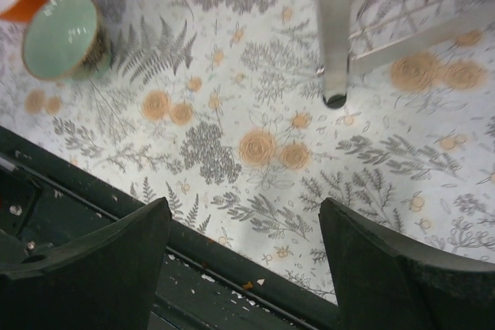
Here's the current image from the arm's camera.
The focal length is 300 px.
Query: from the fingertips, is the green bowl at (65,42) under 90 centimetres away
[a] Yes [b] No
Result: a
